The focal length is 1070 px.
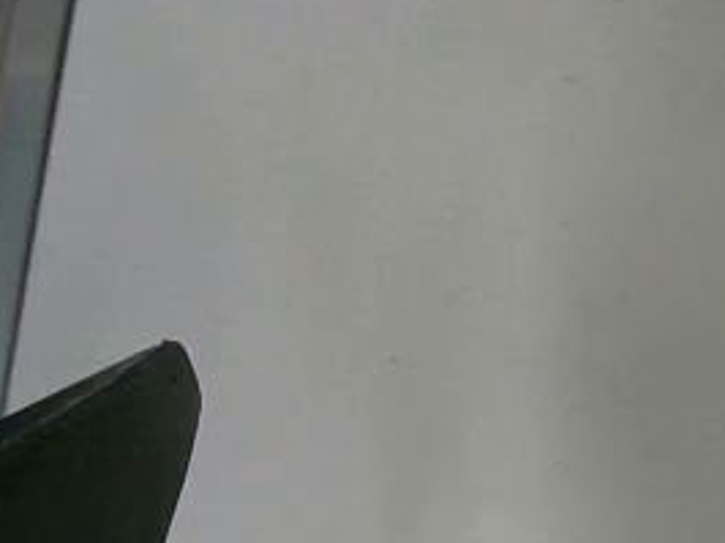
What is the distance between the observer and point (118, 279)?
416 mm

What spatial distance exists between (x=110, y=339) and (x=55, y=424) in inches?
11.63

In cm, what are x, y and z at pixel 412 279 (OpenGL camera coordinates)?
(2.0, -0.3, -41.9)

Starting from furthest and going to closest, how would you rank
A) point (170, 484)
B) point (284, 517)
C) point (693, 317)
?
point (693, 317), point (284, 517), point (170, 484)

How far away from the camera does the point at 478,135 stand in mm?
440

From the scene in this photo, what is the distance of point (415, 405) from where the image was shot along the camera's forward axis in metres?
0.402

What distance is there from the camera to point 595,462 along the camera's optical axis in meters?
0.396

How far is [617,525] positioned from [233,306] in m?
0.165

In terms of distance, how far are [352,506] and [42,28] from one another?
0.229 m

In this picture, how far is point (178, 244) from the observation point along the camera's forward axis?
0.421 meters

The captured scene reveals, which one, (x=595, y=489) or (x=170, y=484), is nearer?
(x=170, y=484)

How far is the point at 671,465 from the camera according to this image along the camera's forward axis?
397mm

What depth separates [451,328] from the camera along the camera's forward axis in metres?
0.413

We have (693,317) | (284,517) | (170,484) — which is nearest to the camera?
(170,484)

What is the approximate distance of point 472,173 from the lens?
1.426ft

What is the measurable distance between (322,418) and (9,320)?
0.390ft

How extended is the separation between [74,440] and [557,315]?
1.031 ft

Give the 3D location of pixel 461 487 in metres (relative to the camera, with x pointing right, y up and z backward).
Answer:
(0.037, -0.079, -0.393)

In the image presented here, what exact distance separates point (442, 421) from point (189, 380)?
0.251 m

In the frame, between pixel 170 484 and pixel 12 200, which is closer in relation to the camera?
pixel 170 484

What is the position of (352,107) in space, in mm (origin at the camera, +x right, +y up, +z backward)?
(-3, 67, -442)

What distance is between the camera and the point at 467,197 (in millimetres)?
431

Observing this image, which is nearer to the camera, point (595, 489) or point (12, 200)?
point (595, 489)
